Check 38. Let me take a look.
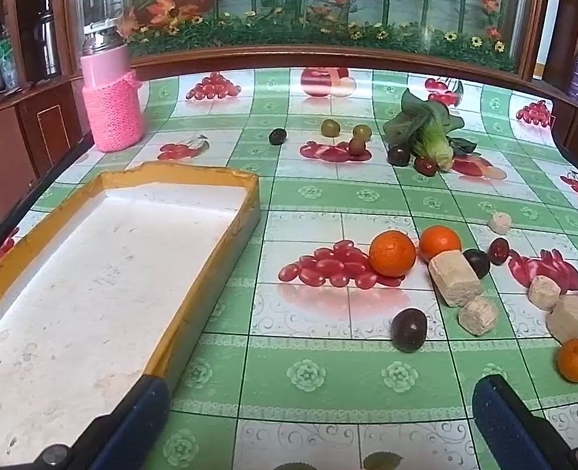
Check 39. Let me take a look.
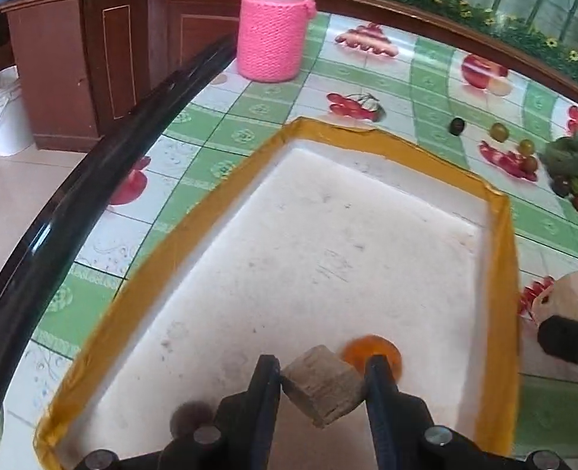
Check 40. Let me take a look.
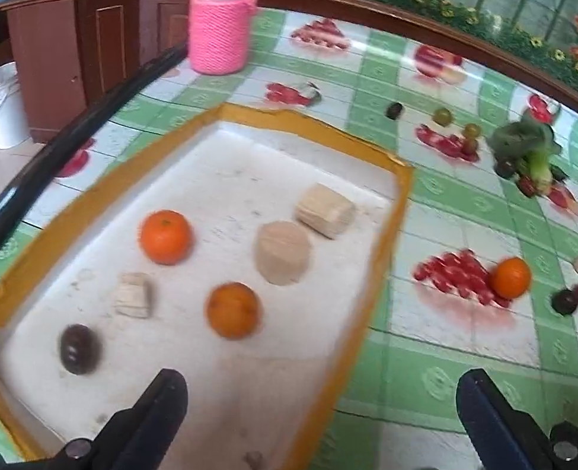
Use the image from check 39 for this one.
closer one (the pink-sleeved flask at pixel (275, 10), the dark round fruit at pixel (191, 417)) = The dark round fruit
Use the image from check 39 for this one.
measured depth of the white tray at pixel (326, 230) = 0.253 meters
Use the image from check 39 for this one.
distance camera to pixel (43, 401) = 0.150 meters
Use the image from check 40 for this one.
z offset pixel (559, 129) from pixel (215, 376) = 0.295 meters
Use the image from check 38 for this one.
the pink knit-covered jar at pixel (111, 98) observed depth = 0.416 meters
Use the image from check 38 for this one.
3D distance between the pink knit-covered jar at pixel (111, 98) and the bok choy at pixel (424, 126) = 0.403 meters
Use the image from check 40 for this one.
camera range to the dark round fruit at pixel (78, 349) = 0.164 meters
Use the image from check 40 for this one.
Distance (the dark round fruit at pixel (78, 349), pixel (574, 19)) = 1.634 meters
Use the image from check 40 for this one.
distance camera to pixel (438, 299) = 0.247 meters
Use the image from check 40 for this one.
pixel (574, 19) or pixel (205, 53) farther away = Pixel (574, 19)
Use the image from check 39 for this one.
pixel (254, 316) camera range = 0.202 meters
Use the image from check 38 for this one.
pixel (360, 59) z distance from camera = 1.137 meters
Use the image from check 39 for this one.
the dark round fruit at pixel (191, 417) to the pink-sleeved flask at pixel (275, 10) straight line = 0.362 meters
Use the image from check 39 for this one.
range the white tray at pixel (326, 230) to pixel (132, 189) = 0.148 meters
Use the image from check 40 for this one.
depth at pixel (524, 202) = 0.359 meters
